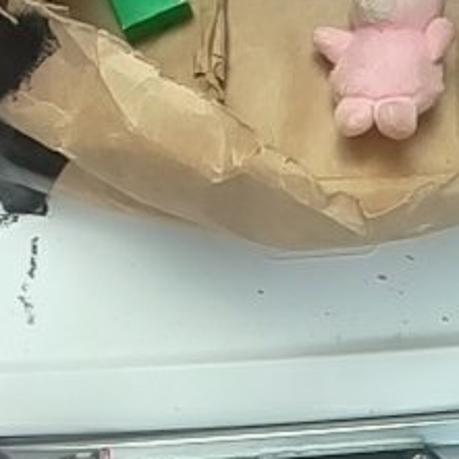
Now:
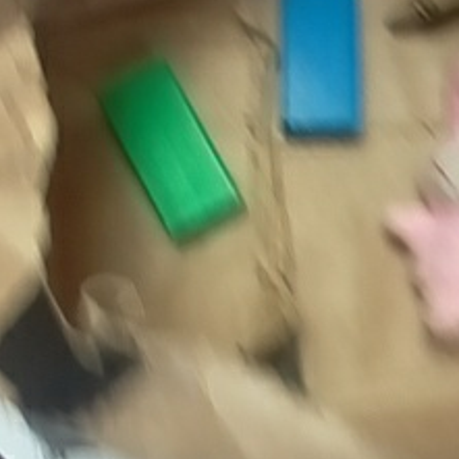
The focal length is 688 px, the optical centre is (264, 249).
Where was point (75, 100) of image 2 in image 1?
out of view
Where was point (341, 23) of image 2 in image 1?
out of view
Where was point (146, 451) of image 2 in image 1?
[52, 128]
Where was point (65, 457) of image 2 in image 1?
[16, 219]
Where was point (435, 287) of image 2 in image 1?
[346, 96]
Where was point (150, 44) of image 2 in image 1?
out of view
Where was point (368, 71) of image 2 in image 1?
out of view
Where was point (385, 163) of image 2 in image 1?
out of view
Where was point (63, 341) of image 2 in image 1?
out of view
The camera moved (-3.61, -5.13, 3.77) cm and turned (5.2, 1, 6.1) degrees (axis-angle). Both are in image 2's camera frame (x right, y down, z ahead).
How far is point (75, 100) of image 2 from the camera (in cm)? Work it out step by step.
Match in image 1: out of view, so can't triangulate
Depth ≈ 26.6 cm
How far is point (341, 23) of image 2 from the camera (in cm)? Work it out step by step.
Match in image 1: out of view, so can't triangulate
Depth ≈ 25.9 cm
